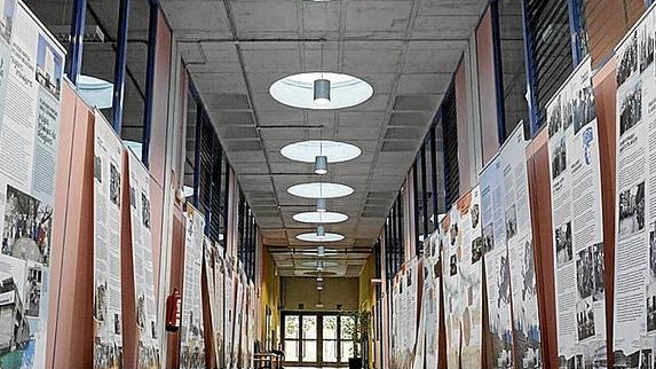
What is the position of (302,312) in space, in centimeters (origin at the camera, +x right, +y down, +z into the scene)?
(-114, 585, 3749)

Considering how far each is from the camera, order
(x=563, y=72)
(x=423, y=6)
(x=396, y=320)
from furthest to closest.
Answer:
(x=396, y=320) → (x=423, y=6) → (x=563, y=72)

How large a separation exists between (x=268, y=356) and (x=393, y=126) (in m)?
12.6

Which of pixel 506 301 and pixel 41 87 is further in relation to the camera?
pixel 506 301

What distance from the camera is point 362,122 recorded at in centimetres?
1319

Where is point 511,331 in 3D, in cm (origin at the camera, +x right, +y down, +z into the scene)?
(159, 128, 703)

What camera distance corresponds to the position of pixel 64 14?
30.2ft

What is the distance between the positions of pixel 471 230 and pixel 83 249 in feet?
13.8

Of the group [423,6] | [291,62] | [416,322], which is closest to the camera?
[423,6]

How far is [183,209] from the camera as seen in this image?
10.8 metres

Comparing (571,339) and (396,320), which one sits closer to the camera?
(571,339)

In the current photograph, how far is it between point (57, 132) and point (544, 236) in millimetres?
3902

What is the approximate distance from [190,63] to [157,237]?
2.64 meters

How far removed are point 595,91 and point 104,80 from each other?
7378 mm

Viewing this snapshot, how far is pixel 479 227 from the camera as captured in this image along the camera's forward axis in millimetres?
8418

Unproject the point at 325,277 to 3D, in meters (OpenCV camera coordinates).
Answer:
(-0.09, 4.27, 37.38)

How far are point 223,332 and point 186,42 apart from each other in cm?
599

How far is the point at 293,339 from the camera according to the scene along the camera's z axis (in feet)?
123

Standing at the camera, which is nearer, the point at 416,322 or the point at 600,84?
the point at 600,84

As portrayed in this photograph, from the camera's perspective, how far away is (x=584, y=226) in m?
5.09

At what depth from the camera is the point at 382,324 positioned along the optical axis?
863 inches

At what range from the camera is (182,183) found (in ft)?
35.9

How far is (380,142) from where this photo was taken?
46.9 ft
